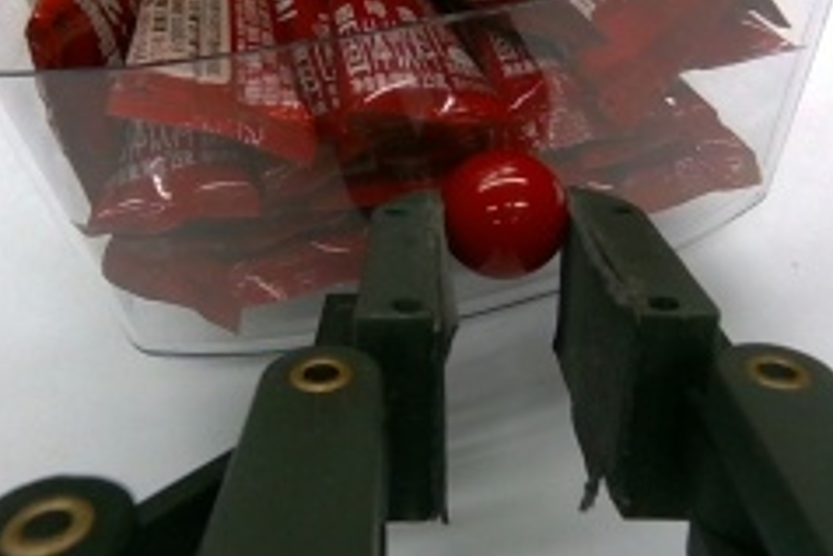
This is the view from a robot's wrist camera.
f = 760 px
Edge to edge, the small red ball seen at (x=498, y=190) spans 0.6 inches.
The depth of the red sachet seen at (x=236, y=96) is 3.6 inches.
